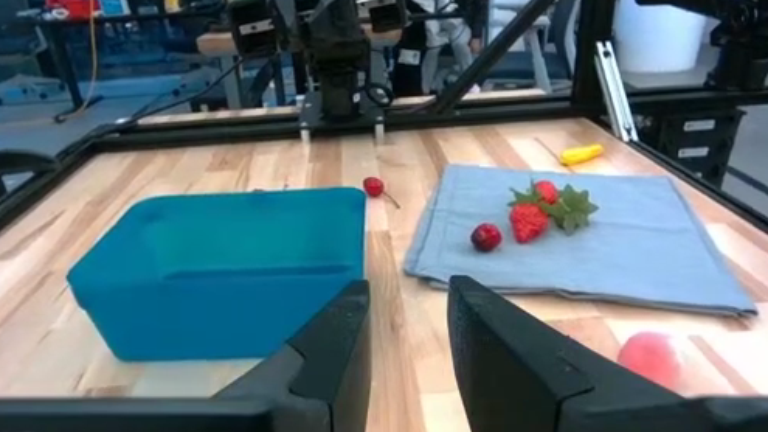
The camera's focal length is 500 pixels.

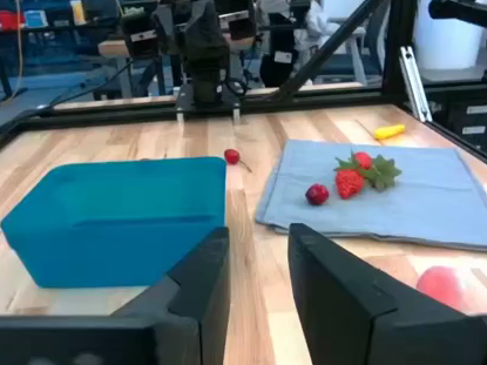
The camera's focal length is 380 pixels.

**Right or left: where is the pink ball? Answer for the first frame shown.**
right

